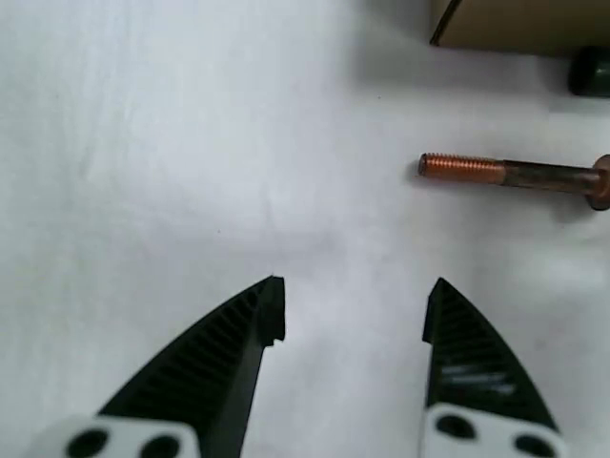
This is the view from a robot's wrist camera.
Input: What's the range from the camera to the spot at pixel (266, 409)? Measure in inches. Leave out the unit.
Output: 6.3
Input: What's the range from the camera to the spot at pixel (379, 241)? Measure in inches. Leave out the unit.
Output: 6.6
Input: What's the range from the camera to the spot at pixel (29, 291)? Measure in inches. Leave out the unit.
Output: 6.5
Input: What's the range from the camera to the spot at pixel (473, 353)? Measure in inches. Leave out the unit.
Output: 3.8
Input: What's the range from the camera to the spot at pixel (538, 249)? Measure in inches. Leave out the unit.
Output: 6.5
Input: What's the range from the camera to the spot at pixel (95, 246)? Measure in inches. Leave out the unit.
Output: 6.6
